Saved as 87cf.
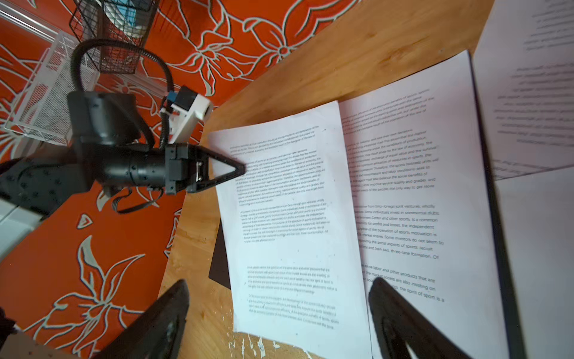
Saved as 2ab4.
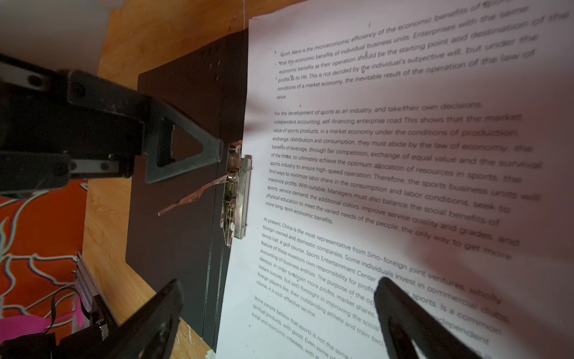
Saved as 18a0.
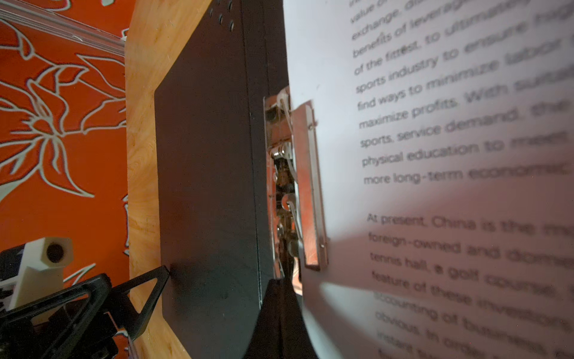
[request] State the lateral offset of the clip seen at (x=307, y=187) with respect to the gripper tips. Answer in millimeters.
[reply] Right: 14 mm
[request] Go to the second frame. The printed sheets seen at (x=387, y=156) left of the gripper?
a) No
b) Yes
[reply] a) No
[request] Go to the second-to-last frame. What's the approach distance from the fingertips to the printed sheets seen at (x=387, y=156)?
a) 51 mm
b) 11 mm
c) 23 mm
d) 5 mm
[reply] a) 51 mm
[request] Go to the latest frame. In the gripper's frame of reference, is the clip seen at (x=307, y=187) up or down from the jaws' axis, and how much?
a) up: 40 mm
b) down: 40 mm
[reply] a) up: 40 mm
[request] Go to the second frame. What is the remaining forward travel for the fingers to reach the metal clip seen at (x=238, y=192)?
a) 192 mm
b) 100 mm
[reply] b) 100 mm
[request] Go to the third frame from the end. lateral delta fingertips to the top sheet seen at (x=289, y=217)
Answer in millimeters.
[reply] Right: 16 mm
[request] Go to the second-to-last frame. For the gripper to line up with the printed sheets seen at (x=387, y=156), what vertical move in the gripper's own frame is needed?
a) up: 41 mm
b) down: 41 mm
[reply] a) up: 41 mm
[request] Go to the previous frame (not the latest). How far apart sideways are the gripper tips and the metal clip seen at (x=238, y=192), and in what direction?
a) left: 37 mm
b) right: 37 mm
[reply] a) left: 37 mm
